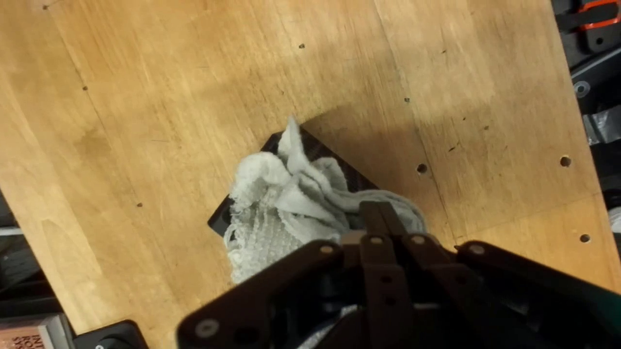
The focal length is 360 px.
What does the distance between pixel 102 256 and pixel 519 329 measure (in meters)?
0.445

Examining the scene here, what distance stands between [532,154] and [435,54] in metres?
0.135

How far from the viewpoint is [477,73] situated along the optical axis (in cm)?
33.5

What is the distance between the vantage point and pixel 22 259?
1.462 meters

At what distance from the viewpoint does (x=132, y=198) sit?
1.294ft

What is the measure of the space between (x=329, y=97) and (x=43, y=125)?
1.030ft

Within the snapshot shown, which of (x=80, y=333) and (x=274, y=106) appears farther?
(x=80, y=333)

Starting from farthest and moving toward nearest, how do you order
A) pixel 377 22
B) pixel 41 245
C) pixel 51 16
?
pixel 41 245
pixel 51 16
pixel 377 22

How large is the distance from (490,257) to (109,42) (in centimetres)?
40.0

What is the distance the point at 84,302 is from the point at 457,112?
1.545 ft

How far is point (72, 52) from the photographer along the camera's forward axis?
0.372 metres

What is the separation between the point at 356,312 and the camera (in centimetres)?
9.5

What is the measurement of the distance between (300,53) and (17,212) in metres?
0.372

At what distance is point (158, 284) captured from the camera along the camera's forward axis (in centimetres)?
41.1

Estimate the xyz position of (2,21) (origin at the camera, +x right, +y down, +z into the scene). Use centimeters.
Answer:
(-32.4, -16.3, 37.3)

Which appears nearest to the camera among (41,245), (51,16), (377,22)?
(377,22)

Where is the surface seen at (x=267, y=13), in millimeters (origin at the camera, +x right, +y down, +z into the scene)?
(-44, -158, 345)

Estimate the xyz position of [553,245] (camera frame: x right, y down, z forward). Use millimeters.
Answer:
(242, 70, 358)

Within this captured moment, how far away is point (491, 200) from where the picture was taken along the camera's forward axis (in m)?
0.356

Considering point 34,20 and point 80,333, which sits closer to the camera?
point 34,20

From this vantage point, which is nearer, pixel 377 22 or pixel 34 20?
pixel 377 22

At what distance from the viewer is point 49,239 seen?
1.358 feet

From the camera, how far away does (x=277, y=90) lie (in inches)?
14.08
